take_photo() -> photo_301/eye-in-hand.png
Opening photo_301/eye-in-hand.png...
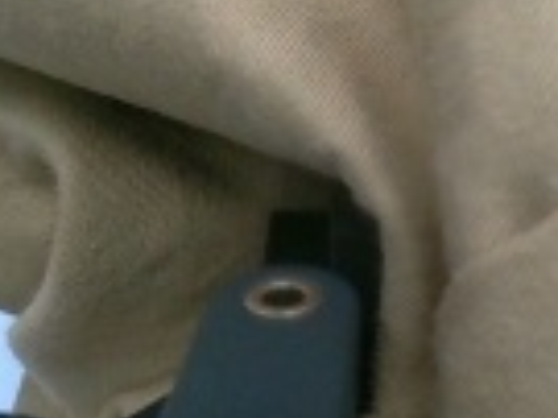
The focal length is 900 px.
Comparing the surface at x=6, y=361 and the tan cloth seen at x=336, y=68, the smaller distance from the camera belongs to the tan cloth seen at x=336, y=68.
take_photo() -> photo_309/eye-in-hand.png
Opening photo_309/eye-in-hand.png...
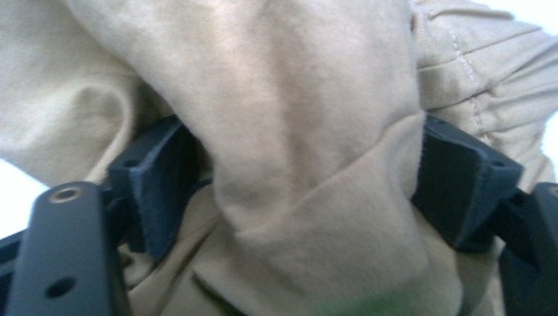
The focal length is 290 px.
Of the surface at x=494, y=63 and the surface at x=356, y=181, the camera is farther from the surface at x=494, y=63.
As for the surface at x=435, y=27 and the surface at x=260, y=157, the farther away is the surface at x=435, y=27.
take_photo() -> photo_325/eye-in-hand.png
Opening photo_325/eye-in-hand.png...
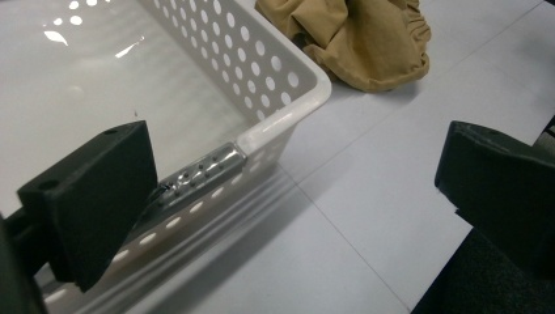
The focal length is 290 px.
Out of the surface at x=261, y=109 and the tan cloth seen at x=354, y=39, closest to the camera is the surface at x=261, y=109.
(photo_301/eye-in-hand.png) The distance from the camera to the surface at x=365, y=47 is 0.081 meters.
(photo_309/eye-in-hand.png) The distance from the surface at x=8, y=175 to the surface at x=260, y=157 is 0.104 meters.
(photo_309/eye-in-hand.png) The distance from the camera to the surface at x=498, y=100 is 0.078 meters.
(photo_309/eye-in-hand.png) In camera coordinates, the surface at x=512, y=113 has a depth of 0.079 meters.
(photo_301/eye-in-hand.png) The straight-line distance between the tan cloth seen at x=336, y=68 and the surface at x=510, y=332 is 0.029 meters.
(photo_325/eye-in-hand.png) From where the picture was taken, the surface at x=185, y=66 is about 0.243 meters away.
